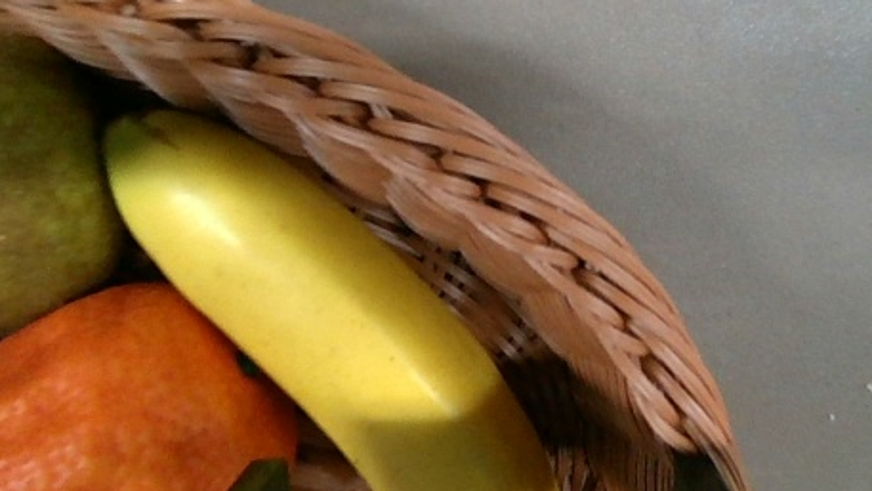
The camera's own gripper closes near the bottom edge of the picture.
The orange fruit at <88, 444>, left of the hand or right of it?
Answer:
Hmm, left.
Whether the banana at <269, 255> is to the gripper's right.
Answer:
Nope.
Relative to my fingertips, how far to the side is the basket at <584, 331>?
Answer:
It comes to 0.8 in right.
